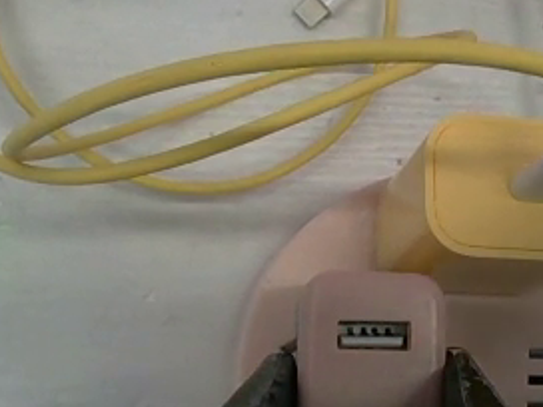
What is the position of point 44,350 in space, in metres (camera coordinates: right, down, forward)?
(-0.053, 0.036, 0.198)

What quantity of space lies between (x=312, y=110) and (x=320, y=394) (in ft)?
0.267

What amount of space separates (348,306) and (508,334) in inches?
2.64

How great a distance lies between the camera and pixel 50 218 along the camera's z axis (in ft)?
0.656

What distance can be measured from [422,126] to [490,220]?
80 millimetres

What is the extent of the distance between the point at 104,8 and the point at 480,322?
0.120 meters

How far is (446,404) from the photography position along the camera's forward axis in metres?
0.125

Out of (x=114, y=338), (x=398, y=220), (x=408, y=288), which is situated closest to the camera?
(x=408, y=288)

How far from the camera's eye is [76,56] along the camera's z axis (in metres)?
0.203

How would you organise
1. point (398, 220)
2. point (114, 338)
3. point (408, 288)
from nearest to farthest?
point (408, 288) → point (398, 220) → point (114, 338)

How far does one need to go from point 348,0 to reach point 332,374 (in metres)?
0.118

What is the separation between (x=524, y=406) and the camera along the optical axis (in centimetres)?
17.8

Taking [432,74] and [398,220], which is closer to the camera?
[398,220]

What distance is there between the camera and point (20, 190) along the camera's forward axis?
0.655 ft

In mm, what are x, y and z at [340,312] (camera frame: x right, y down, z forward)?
(12, 18, 130)

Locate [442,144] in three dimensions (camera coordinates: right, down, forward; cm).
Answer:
(3.1, -1.1, 13.7)

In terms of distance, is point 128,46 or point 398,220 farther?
point 128,46

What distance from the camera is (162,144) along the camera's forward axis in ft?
0.668

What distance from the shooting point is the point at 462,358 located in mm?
136

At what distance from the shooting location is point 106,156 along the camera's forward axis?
20.2cm

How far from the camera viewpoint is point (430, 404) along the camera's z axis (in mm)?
128

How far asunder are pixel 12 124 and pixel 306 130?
0.070m
